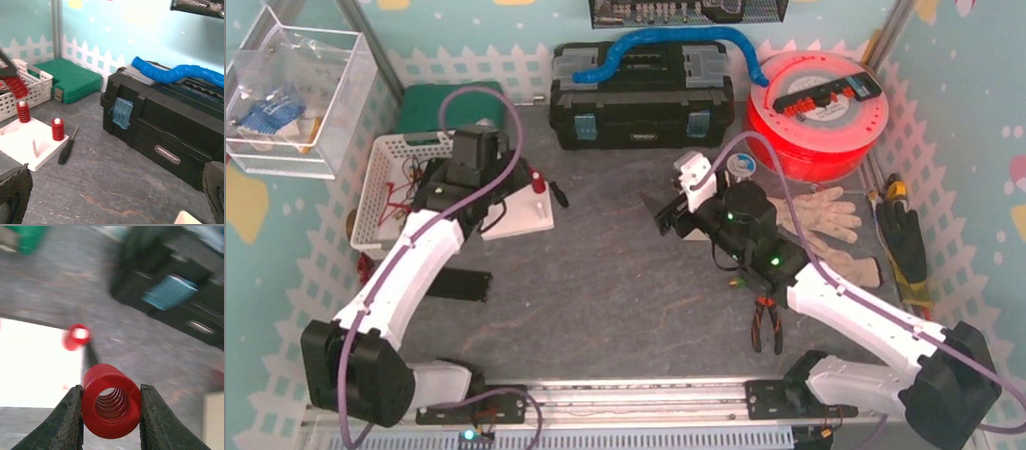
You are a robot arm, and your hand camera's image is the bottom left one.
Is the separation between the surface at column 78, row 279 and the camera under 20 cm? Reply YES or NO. NO
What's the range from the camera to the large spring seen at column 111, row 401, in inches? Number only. 4.2
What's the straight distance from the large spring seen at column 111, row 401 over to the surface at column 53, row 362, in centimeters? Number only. 19.7
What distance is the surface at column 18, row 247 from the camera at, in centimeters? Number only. 30.7
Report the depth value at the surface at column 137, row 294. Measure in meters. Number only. 0.345
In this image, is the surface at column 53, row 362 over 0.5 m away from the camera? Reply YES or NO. NO
